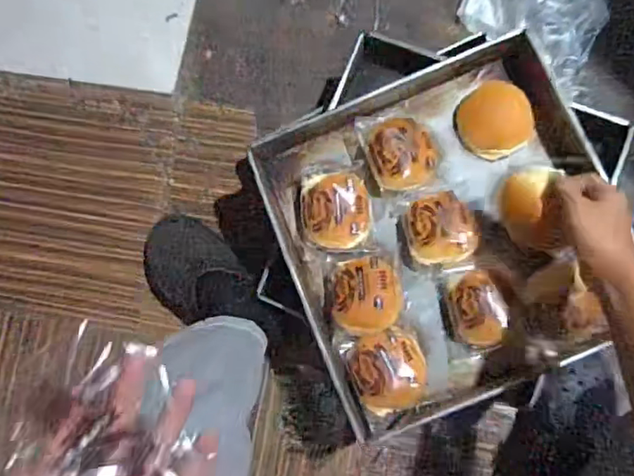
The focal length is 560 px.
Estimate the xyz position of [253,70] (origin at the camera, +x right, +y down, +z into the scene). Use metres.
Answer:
(-0.110, -0.291, 0.981)

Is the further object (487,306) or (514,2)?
(514,2)

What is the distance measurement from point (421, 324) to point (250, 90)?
510 mm

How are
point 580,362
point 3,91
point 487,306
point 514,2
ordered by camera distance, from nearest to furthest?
1. point 487,306
2. point 580,362
3. point 514,2
4. point 3,91

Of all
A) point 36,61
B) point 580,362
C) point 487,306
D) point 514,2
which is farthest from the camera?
point 36,61

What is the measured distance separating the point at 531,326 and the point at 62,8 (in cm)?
111.9

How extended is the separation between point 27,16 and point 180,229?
0.623 metres

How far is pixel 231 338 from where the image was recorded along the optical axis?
662 mm

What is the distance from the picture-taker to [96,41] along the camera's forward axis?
4.054 feet

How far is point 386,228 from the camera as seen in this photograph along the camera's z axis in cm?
77.5

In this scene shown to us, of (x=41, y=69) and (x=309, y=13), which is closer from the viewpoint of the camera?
(x=309, y=13)

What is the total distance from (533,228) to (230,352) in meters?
0.379

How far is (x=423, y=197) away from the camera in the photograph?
29.16 inches

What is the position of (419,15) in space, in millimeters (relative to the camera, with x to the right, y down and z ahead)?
(175, -381, 945)

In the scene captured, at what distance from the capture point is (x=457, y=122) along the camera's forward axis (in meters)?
0.776

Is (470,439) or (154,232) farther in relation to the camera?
(154,232)

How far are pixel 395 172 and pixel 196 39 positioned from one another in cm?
48.5

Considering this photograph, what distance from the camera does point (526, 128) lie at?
773mm

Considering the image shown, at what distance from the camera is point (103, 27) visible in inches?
48.28

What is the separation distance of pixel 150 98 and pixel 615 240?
0.787 meters

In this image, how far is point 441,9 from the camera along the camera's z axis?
0.944 metres

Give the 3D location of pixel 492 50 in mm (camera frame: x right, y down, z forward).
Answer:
(235, -251, 732)

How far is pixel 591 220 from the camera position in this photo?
1.807 ft
